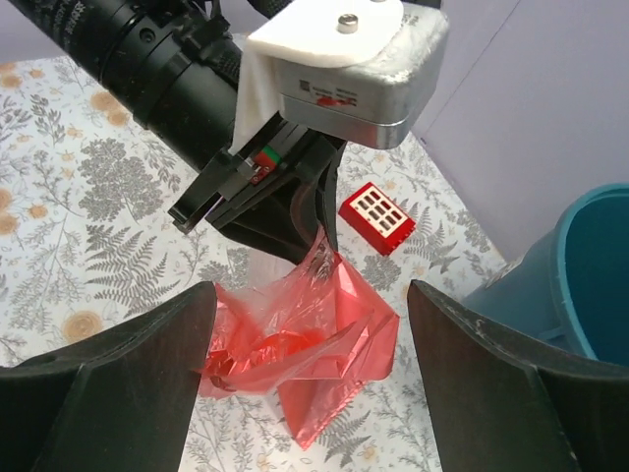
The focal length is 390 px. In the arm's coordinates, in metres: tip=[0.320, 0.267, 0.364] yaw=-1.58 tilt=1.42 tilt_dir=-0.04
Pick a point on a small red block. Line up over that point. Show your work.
Small red block: pixel (370, 211)
Where the gripper would land: (254, 409)
Gap right in the image ≈ 0.144 m
Gap up in the image ≈ 0.265 m
Image right, in the arm's axes = (cos(yaw), sin(yaw)) = (cos(-1.58), sin(-1.58)) = (-0.009, -1.000)
Image up, in the arm's axes = (-sin(yaw), cos(yaw)) = (1.000, -0.009)
Move = gap right * image right + gap up * image up = 0.144 * (-0.009, -1.000) + 0.265 * (1.000, -0.009) = (0.264, -0.146) m
Target = tip + move = (0.320, 0.267) + (0.264, -0.146) = (0.584, 0.121) m
Length of the move = sqrt(0.264^2 + (-0.146)^2) = 0.302 m
Lined up already (within 0.02 m)? 0.302 >= 0.02, so no
